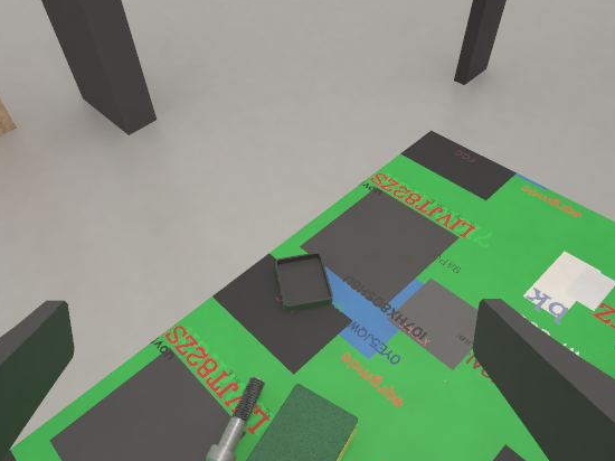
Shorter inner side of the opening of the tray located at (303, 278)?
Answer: 50 millimetres.
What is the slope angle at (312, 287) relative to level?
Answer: 0 degrees.
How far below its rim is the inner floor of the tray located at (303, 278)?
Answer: 8 millimetres.
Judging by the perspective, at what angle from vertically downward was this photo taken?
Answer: 41 degrees.
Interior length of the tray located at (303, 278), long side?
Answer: 63 millimetres.
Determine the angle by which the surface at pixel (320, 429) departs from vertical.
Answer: 90 degrees.
